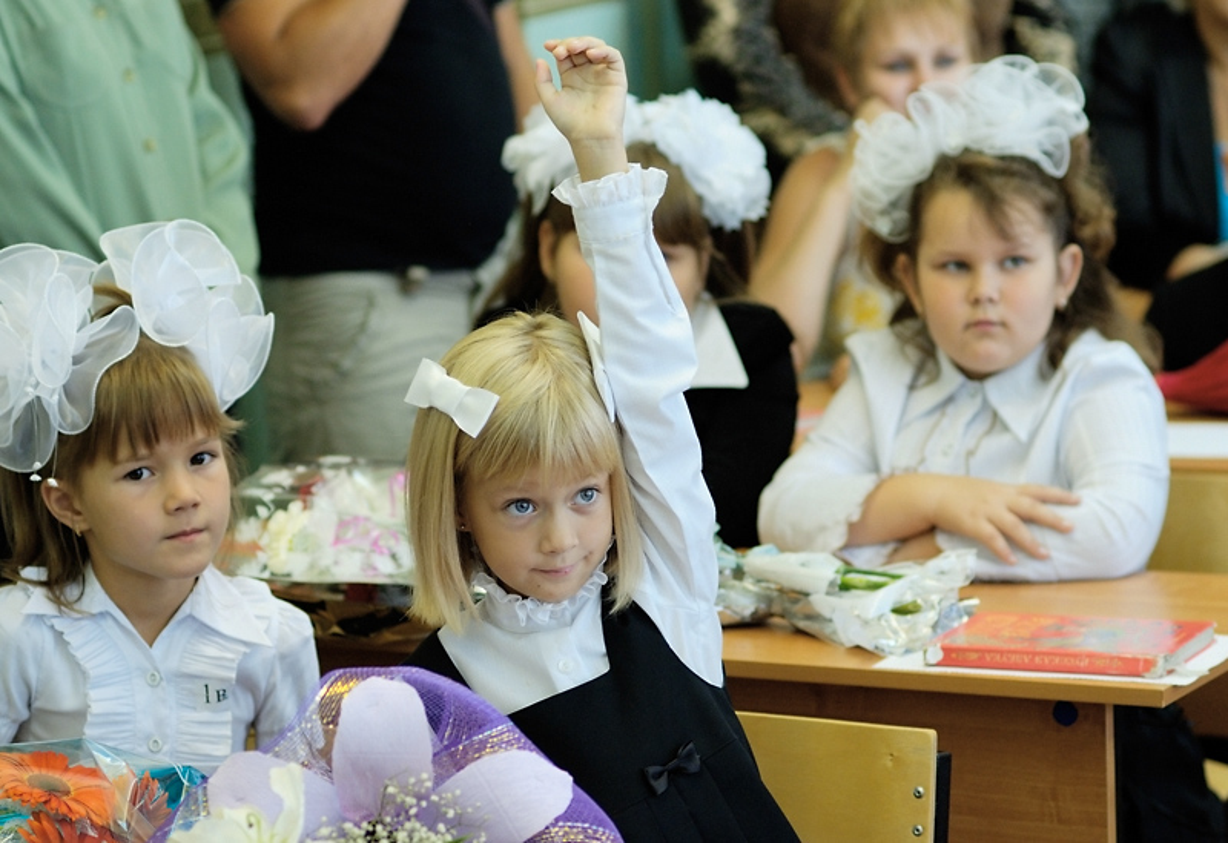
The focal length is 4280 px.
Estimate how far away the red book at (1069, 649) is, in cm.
349.6
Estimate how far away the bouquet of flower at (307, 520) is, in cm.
377.3
